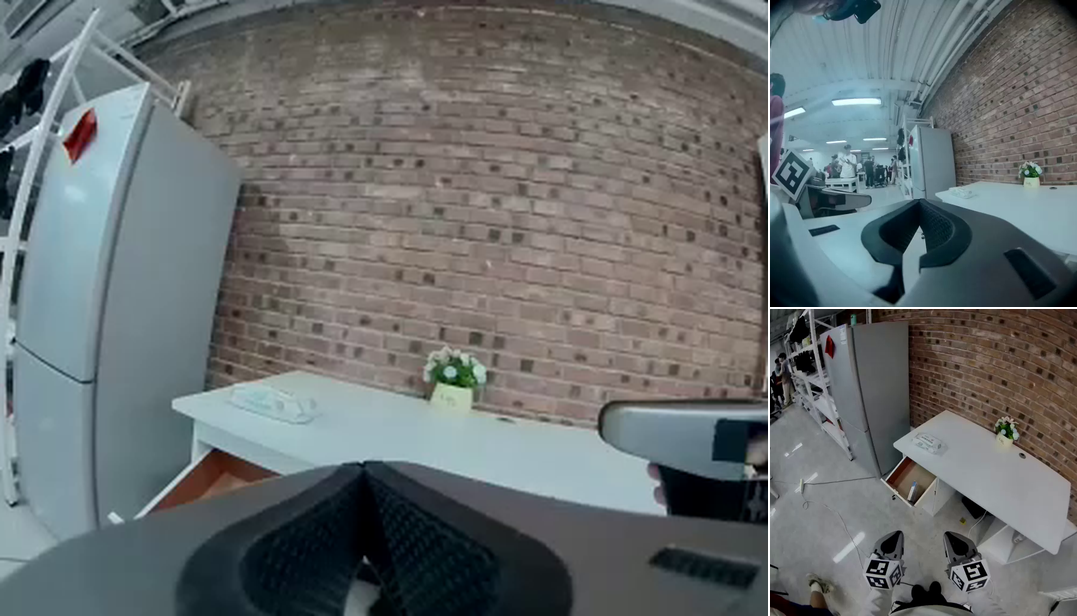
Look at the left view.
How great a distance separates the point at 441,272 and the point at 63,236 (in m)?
1.20

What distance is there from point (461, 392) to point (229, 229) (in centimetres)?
102.6

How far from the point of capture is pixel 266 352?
118.5 centimetres

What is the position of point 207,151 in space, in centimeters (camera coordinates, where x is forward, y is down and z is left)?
(95.6, -54.2, 59.5)

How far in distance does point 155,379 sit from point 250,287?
0.50 metres

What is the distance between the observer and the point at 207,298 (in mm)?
1106

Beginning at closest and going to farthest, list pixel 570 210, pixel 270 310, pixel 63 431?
pixel 63 431, pixel 570 210, pixel 270 310

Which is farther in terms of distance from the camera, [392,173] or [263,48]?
[263,48]

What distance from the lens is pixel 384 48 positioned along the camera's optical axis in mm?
1174

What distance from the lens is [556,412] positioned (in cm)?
99.9

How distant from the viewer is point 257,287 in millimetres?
1206

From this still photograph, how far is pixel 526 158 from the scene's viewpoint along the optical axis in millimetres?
1059

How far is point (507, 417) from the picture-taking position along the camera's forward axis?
3.302ft

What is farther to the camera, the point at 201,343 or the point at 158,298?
the point at 201,343

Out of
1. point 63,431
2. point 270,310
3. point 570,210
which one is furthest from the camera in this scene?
point 270,310

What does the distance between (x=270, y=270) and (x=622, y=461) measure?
4.253 feet

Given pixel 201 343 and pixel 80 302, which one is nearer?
pixel 80 302

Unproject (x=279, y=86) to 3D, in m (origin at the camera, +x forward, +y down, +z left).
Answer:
(1.248, -0.998, 0.455)

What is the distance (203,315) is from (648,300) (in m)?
1.59

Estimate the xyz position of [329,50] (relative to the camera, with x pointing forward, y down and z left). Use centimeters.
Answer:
(121.7, -115.2, 21.7)

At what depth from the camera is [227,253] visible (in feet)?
4.08

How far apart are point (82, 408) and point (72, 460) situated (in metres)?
0.18

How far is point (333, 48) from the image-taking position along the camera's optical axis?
47.78 inches
